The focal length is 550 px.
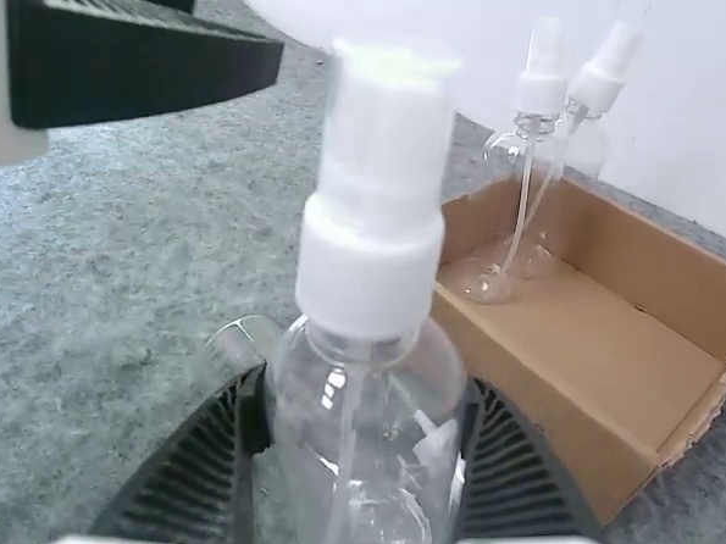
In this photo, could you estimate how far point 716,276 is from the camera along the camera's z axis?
12.80 inches

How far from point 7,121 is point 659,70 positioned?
1.717 feet

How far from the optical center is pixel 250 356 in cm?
28.6

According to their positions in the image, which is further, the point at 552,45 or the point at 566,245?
the point at 566,245

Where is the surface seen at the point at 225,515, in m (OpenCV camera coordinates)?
(-0.022, 0.038, 0.087)

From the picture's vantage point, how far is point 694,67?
46.2 centimetres

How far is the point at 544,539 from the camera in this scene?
77mm

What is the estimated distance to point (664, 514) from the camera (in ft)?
0.82

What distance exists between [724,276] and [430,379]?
0.29 metres

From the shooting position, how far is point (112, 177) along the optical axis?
0.42 m

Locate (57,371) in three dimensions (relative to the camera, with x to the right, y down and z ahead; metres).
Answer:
(-0.147, 0.048, 0.270)

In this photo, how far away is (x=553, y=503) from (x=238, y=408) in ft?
0.20

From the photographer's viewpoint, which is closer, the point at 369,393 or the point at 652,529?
the point at 369,393

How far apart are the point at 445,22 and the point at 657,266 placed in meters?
0.38

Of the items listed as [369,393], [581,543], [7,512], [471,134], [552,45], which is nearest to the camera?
[581,543]

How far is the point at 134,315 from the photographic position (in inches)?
11.96

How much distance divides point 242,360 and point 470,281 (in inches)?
6.53

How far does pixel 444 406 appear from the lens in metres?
0.11

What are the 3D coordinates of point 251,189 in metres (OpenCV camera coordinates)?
(-0.086, -0.064, 0.427)

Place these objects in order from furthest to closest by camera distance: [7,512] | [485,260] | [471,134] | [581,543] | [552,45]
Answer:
1. [471,134]
2. [485,260]
3. [552,45]
4. [7,512]
5. [581,543]

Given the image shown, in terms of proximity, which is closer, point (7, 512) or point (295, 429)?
point (295, 429)

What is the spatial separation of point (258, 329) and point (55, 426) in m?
0.10

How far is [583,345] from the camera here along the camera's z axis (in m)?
0.34
